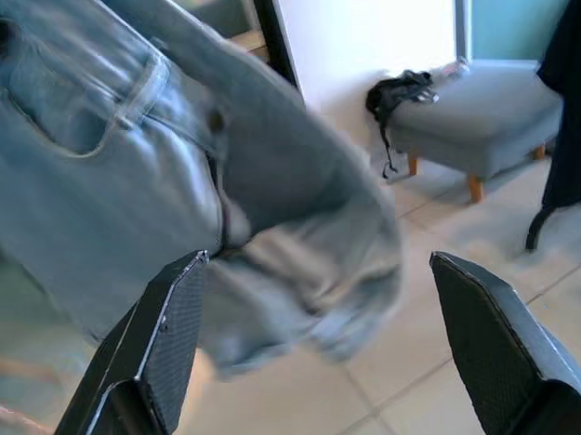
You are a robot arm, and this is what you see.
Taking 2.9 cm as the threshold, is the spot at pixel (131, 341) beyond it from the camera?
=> Yes
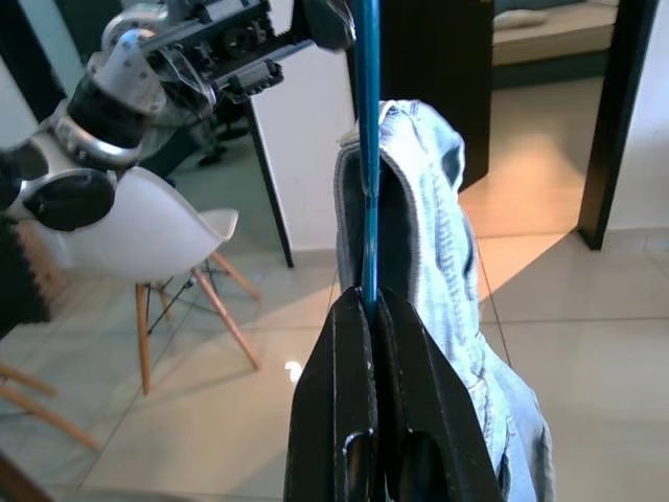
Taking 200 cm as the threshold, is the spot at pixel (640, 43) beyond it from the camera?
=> No
